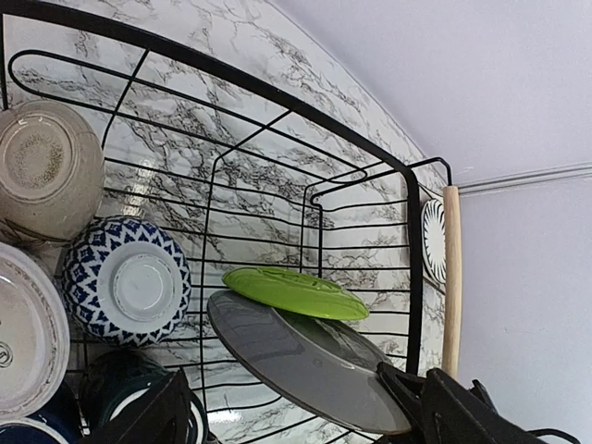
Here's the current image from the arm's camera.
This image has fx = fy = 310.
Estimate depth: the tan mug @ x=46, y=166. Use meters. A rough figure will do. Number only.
0.15
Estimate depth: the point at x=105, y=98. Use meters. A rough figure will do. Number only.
0.25
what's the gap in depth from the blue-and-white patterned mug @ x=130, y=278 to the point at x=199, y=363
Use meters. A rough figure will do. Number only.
0.10
